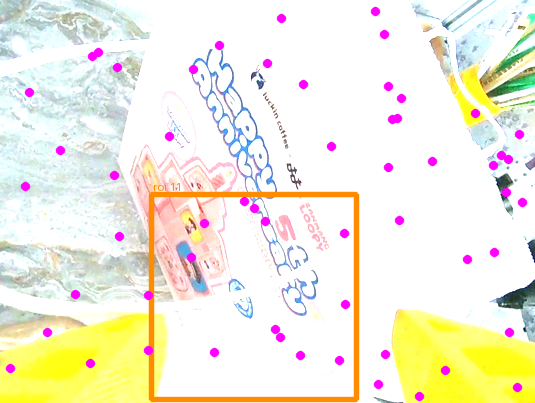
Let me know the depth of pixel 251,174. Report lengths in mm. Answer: about 173 mm
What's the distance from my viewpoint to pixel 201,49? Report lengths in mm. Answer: about 171 mm
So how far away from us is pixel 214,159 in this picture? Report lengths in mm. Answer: about 200 mm
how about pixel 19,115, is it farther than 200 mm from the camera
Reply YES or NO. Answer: YES
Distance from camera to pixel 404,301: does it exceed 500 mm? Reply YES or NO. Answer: NO
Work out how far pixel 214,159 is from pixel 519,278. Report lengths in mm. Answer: about 175 mm
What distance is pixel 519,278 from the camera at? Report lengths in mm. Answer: about 181 mm
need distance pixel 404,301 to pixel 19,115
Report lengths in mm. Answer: about 396 mm
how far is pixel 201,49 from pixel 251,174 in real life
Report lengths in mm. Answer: about 65 mm
